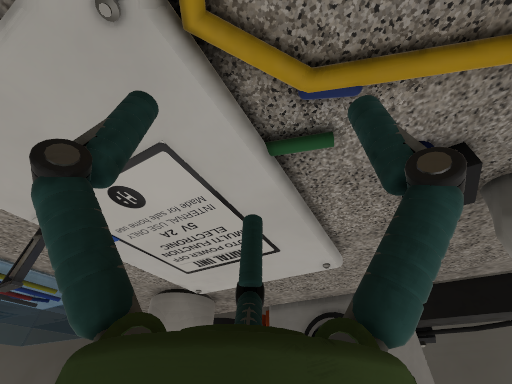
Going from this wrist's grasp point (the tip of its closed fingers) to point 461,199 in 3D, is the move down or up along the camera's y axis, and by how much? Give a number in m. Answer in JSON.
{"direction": "down", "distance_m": 0.021}

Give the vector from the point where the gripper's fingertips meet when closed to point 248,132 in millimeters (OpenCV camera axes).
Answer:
(-9, -63, 201)

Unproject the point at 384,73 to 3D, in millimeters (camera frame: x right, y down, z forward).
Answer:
(146, -135, 273)

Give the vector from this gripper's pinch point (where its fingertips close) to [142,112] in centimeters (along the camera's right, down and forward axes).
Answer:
(-4.4, -1.3, -3.3)

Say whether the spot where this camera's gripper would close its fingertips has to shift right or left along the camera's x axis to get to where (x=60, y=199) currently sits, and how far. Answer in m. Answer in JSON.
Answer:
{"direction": "left", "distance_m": 0.048}

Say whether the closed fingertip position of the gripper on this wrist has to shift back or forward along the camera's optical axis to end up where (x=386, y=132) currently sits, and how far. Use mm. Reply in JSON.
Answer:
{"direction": "back", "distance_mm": 46}

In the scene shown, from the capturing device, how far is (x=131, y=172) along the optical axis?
1.236 feet

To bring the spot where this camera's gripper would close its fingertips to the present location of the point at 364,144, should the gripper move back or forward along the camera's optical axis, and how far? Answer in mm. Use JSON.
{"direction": "back", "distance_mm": 38}

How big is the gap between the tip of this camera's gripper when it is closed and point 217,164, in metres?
0.243

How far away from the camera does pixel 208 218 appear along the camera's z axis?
0.473 meters

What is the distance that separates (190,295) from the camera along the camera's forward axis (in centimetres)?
90.7

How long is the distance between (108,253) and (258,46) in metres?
0.264

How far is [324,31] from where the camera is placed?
268mm

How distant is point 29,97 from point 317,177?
0.426 m

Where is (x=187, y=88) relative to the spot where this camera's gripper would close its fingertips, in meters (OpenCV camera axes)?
(-0.077, -0.099, 0.145)

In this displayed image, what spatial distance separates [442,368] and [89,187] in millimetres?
1616

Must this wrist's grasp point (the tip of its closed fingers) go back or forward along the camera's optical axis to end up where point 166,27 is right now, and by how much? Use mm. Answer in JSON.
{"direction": "forward", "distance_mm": 104}

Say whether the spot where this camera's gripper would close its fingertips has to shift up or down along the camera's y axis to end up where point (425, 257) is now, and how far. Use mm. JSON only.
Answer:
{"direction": "down", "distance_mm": 34}

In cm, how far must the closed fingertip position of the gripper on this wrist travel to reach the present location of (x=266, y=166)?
24.3

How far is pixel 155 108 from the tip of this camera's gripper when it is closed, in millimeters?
52
